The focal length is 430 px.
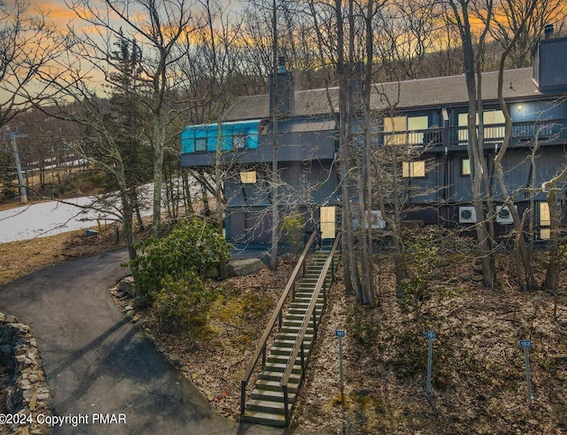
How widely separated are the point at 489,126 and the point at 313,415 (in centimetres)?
1543

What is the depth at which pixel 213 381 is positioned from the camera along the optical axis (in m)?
11.7

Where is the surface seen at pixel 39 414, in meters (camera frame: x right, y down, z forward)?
(-5.93, 4.78, 10.42)

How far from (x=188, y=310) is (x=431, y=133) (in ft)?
46.3

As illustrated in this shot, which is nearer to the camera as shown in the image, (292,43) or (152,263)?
(152,263)

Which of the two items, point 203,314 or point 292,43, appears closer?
point 203,314

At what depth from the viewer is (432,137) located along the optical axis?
20.6 metres

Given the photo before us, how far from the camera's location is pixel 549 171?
20060 millimetres

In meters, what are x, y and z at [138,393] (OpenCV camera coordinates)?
(-3.78, 4.57, 11.19)

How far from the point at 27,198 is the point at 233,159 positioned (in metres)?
29.3

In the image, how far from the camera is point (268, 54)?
116ft

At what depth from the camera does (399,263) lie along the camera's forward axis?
585 inches

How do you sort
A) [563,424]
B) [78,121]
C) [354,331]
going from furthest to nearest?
[78,121], [354,331], [563,424]

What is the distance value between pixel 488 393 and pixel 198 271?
10.9 metres

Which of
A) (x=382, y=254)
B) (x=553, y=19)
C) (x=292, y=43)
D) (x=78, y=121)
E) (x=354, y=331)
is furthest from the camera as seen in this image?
(x=553, y=19)

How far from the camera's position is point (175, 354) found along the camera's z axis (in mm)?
12864

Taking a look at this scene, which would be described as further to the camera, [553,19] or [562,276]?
[553,19]

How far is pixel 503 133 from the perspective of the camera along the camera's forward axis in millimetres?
20120

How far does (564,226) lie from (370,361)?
29.2 feet

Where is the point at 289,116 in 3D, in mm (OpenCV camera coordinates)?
(339, -5406, 23094)

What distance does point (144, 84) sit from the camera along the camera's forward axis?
25.1m

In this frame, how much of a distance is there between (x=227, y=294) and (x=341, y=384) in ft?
21.3

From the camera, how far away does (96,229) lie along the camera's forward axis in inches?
1212
